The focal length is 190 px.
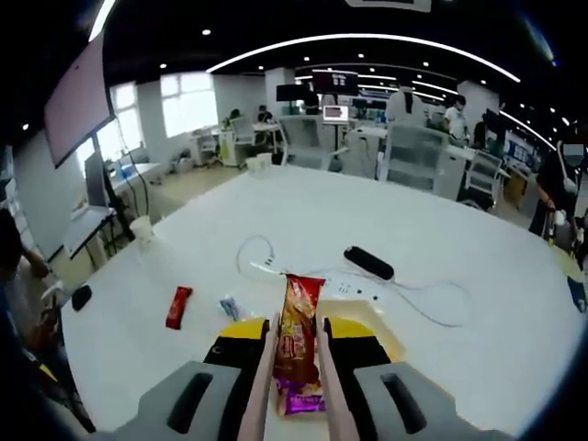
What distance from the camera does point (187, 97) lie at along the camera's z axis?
139.66 inches

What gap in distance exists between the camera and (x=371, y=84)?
180.99 inches

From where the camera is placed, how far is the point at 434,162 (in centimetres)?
111.4

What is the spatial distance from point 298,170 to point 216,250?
1.993 feet

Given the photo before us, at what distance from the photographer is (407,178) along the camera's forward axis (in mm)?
1288

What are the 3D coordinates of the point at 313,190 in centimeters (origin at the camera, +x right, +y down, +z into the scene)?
(6.2, -13.7, 71.3)

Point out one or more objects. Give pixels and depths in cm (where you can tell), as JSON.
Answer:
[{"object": "shallow yellowish container", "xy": [372, 323], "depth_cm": 26.5}, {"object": "purple packet", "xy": [302, 399]}, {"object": "small wrapped sweet", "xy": [228, 306], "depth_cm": 31.1}, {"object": "paper cup", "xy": [142, 229], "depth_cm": 43.7}, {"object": "red bar", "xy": [178, 306], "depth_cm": 30.1}, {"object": "black remote", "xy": [368, 262], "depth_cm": 38.2}]

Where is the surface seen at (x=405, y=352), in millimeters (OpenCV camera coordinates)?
(163, 187, 214)

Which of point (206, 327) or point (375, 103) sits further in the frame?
point (375, 103)

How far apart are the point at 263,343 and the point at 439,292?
0.390 metres

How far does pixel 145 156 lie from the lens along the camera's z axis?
10.642ft

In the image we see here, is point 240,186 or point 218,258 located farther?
point 240,186

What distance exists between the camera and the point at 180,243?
0.486m

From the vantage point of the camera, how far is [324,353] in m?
0.071

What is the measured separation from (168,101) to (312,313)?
5340mm

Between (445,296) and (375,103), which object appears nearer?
(445,296)

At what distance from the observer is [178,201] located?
258.8cm

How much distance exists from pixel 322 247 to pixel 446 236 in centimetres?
37.4
